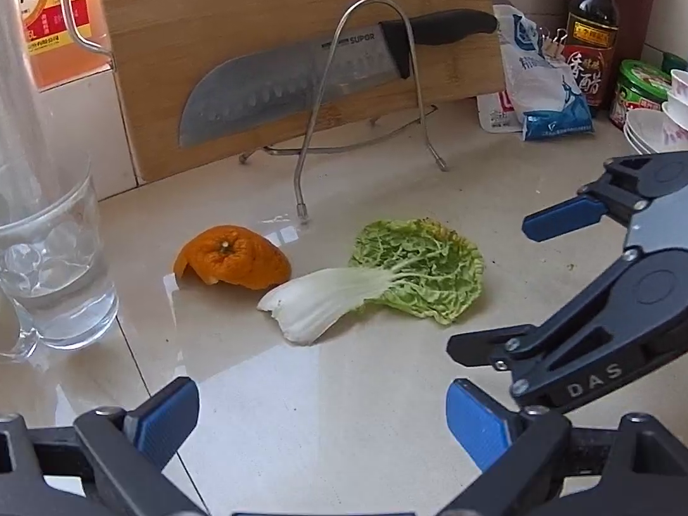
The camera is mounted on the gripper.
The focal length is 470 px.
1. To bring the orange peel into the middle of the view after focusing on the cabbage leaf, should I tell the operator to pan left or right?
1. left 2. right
1
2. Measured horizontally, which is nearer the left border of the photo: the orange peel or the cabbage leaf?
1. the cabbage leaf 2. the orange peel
2
